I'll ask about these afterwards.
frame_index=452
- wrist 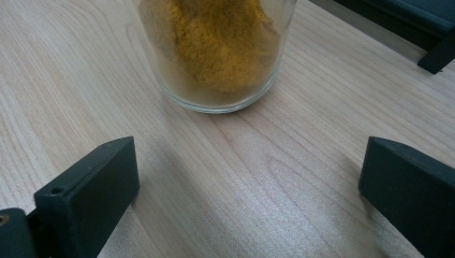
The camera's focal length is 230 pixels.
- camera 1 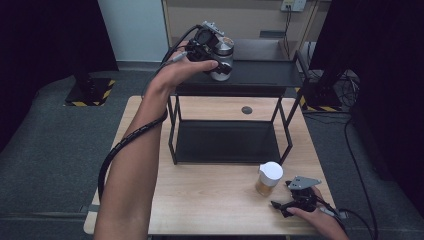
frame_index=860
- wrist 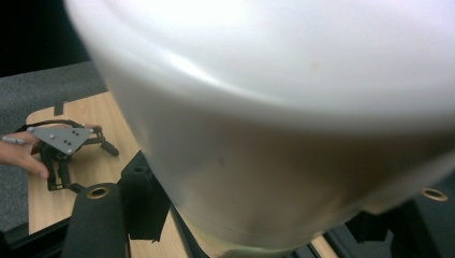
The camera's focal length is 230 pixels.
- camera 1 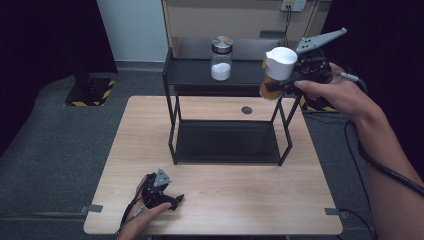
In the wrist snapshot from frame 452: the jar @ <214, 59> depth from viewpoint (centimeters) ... 8.5
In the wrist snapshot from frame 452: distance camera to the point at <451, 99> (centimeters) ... 12.2
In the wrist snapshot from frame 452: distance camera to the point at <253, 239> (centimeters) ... 9.1
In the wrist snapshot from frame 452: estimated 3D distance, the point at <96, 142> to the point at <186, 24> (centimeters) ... 7.5
